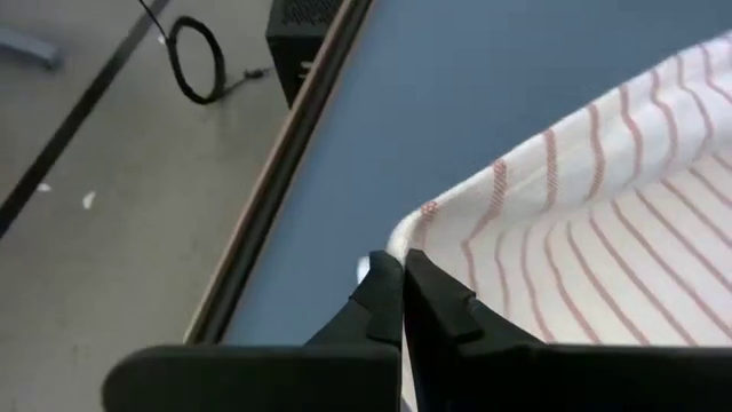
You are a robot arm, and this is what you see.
When you look at this picture and think about how far things are from the camera, which would you say is nearer, the surface at (383, 271) or the surface at (302, 216)? The surface at (383, 271).
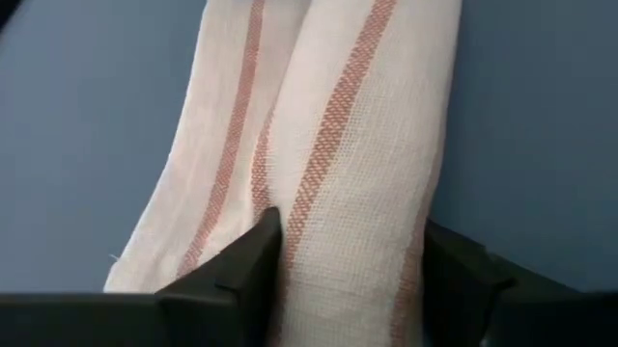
When you look at this picture and think about how far things are from the camera, which would you say is nearer, the roll at (352, 236) or the surface at (145, 288)? The roll at (352, 236).
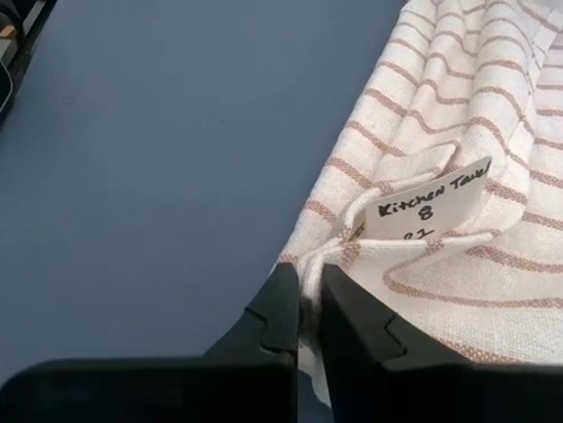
When you look at this picture and think about how far things are from the camera, which would you say is nearer, the paper tag at (429, 205) or the surface at (462, 364)? The surface at (462, 364).
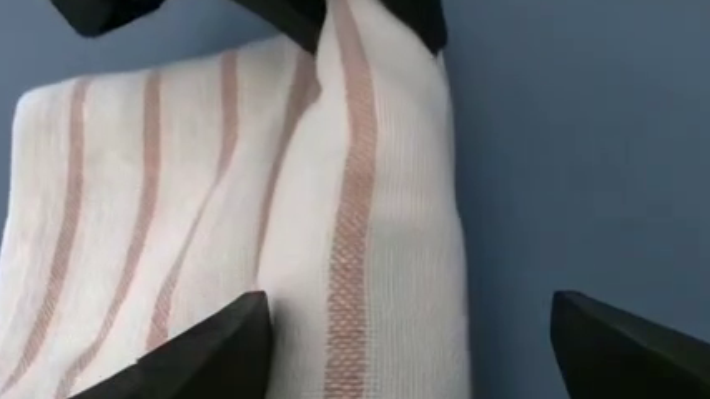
When you look at this picture and think about how far things are from the camera, which would you say is nearer, the surface at (521, 313) or the surface at (275, 359)? The surface at (275, 359).
